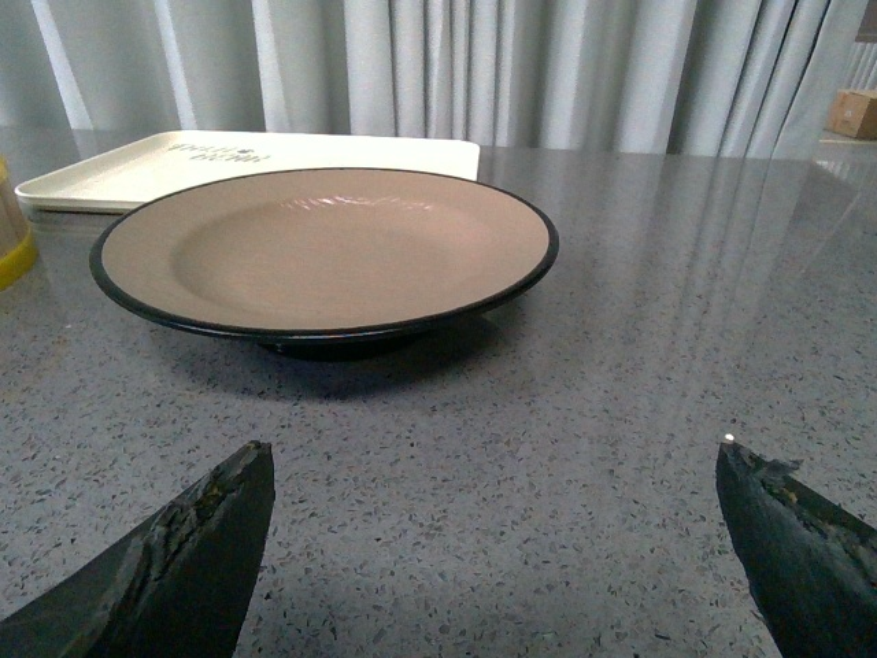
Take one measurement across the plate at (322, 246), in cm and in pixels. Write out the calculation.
True span ≈ 19.8 cm
Edges: (91, 263), (552, 263)
Span in pixels = 552 − 91 = 461 px
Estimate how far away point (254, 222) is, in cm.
32.7
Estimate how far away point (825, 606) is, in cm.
7.5
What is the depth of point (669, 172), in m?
0.611
